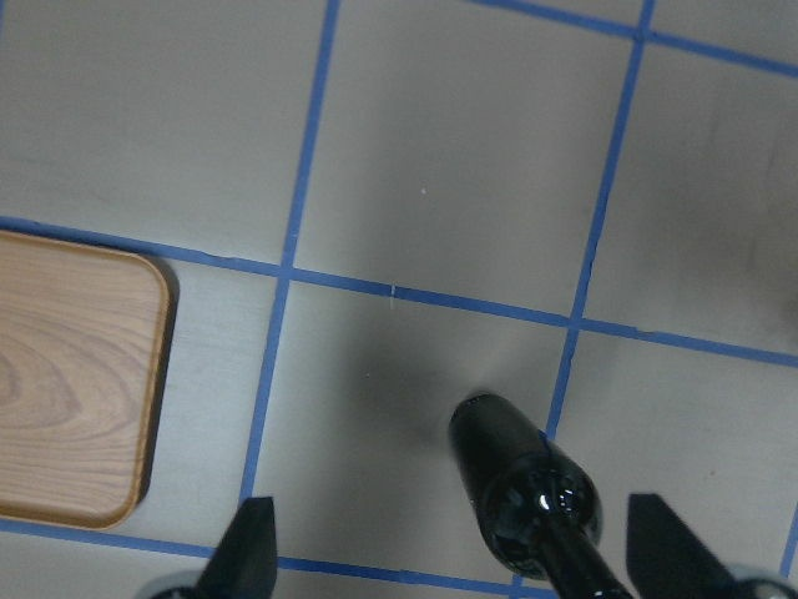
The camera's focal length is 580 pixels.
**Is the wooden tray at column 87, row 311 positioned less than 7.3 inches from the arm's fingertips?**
no

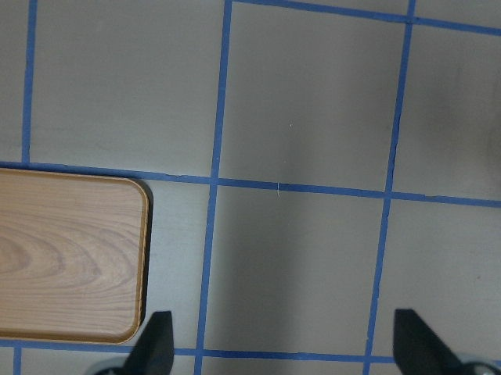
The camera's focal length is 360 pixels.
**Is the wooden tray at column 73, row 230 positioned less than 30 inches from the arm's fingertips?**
yes

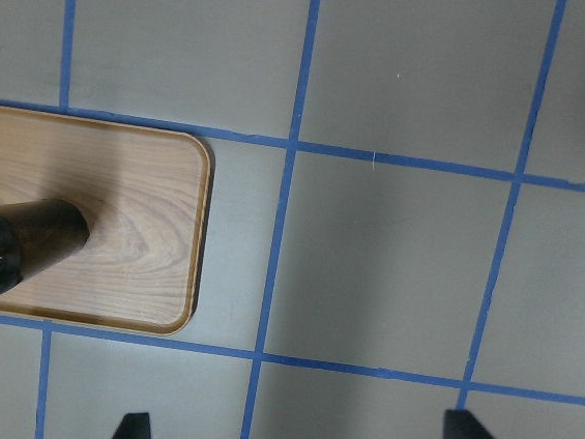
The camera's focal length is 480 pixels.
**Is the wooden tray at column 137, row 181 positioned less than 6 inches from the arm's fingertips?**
no

